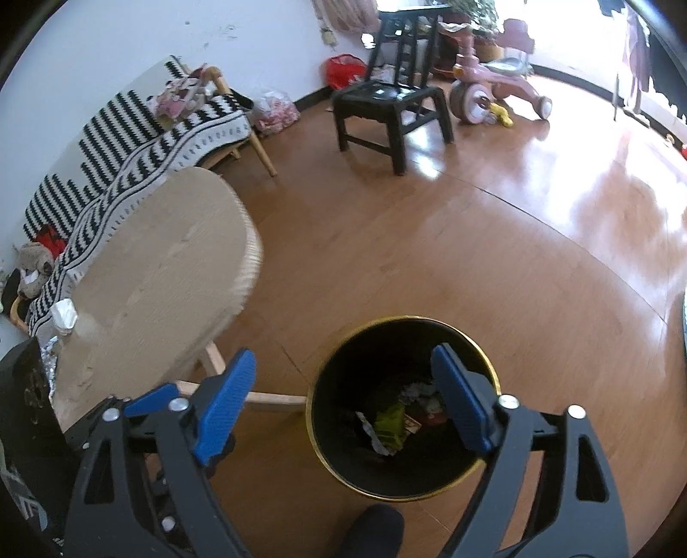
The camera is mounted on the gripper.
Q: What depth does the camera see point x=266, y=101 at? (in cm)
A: 144.7 centimeters or so.
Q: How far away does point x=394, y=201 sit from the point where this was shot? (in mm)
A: Roughly 850 millimeters.
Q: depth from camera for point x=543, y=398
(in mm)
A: The camera is 407 millimeters from point x=543, y=398.
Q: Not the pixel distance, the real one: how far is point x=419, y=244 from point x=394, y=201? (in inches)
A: I'd say 8.3 inches.
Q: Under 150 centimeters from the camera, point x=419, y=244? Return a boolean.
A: True
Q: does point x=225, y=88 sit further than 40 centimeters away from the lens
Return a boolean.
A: True
